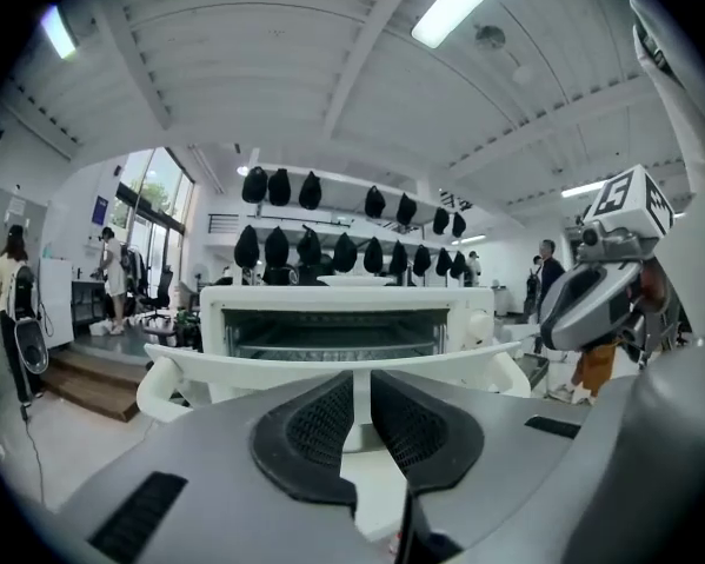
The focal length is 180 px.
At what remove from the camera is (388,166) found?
2.092 m

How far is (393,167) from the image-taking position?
2.100m

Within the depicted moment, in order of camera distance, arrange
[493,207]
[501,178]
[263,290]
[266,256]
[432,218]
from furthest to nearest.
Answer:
[493,207] → [501,178] → [432,218] → [266,256] → [263,290]

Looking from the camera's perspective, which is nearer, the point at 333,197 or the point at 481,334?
the point at 481,334

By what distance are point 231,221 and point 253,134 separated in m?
5.213

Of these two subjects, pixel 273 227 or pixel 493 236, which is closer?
pixel 273 227

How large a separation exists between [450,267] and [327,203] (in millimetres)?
1332

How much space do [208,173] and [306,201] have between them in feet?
19.840

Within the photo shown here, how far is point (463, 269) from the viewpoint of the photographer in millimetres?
1589

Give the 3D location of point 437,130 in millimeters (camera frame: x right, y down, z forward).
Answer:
(1007, -1841, 1629)

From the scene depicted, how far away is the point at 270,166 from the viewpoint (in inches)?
41.10

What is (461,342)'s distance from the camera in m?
0.226

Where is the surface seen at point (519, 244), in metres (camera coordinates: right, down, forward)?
(4.446, -1.020, 3.618)

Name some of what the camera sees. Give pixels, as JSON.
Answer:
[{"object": "white door handle", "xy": [235, 364]}]

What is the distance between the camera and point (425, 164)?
7.124 feet

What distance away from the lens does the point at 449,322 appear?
9.34 inches

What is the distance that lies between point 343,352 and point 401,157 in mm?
2604

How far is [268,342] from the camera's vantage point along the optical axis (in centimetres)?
24.4
